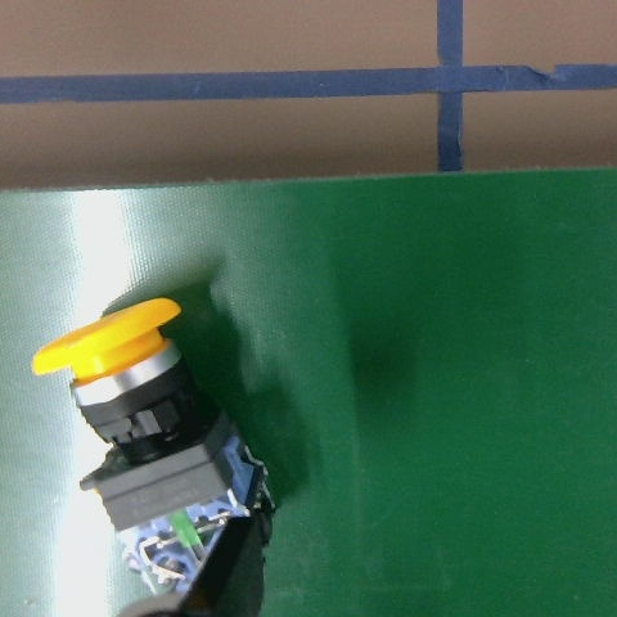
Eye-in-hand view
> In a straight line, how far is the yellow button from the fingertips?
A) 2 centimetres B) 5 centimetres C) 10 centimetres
C) 10 centimetres
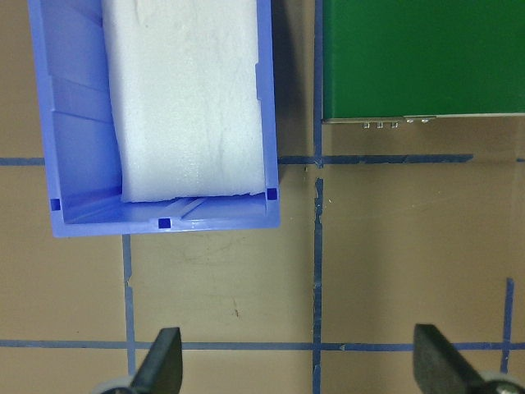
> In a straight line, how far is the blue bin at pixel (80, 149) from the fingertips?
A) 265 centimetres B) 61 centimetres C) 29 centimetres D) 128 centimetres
C) 29 centimetres
